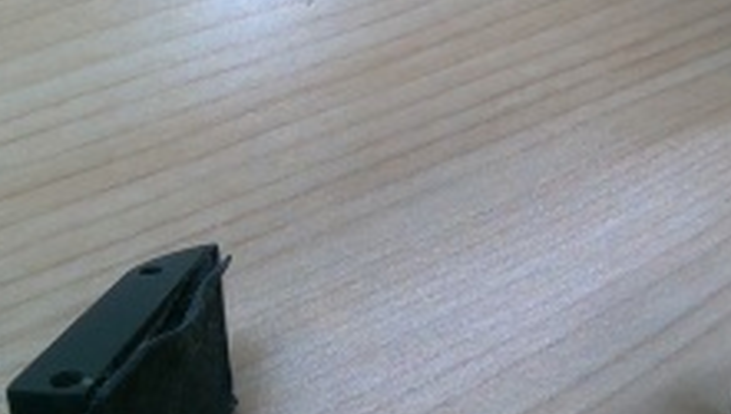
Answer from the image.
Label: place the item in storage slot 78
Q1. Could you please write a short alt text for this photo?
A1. A black gripper-like part at the lower left above a light wood-grain surface.

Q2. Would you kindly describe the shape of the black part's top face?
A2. It is a long, narrow shape that tapers towards its far end.

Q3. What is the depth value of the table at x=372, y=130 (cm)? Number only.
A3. 13.1

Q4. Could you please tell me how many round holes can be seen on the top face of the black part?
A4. Two holes

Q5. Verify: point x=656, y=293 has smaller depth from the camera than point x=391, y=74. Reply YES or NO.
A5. YES

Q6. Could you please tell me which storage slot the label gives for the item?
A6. Slot 78

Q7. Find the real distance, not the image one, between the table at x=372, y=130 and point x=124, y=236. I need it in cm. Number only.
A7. 4.6

